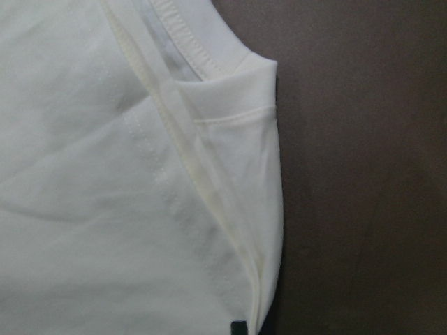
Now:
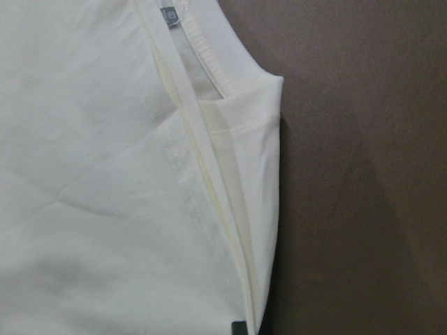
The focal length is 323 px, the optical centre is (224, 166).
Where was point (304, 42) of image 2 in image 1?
[333, 17]
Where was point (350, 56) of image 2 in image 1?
[391, 34]
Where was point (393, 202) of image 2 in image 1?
out of view
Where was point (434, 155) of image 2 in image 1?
out of view
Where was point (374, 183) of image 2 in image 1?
[427, 192]
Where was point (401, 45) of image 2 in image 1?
out of view
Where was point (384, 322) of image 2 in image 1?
out of view
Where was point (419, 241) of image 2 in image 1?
out of view
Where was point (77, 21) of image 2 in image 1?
out of view
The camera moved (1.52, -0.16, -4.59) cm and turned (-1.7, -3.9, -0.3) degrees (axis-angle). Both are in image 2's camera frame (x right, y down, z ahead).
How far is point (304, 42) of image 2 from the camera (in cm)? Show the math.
Match in image 1: (333, 17)
Lens distortion: small
With the camera's turn undone = (333, 17) rotated by (1.7, 3.9, 0.3) degrees = (361, 2)
Shift in x = 361 - 304 = 57 px
Pixels from centre = 361 - 224 = 137 px
Depth = (focal length · move right - pixels from centre · move ahead) / shift = (323 · 1.52 - 137 · (-4.59)) / 57 = (490.96 - (-628.83)) / 57 = 1119.79 / 57 = 19.6 cm
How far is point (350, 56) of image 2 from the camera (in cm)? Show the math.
Match in image 1: (391, 34)
Lens distortion: small
With the camera's turn undone = (391, 34) rotated by (1.7, 3.9, 0.3) degrees = (423, 18)
Shift in x = 423 - 350 = 73 px
Pixels from centre = 423 - 224 = 199 px
Depth = (focal length · move right - pixels from centre · move ahead) / shift = (323 · 1.52 - 199 · (-4.59)) / 73 = (490.96 - (-913.41)) / 73 = 1404.37 / 73 = 19.2 cm
